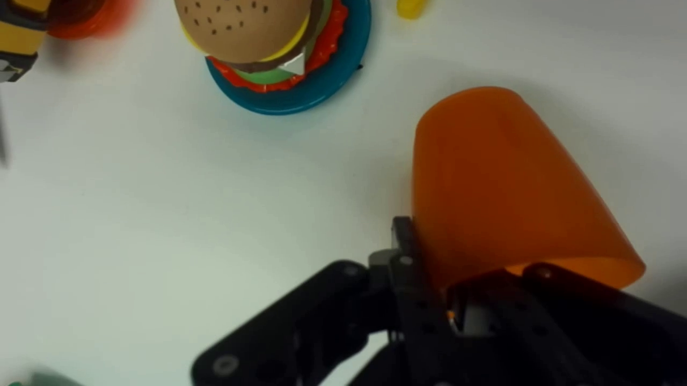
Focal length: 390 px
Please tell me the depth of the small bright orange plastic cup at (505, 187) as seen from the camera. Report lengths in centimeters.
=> I'd say 13.3 cm.
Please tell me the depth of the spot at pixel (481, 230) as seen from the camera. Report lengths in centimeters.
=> I'd say 12.8 cm.
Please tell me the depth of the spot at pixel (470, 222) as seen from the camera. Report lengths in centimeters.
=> I'd say 13.1 cm.
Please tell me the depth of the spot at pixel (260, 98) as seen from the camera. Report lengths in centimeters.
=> I'd say 21.6 cm.
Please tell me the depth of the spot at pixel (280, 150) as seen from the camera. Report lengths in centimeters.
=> I'd say 22.5 cm.
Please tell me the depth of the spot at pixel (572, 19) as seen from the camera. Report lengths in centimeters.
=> I'd say 20.2 cm.
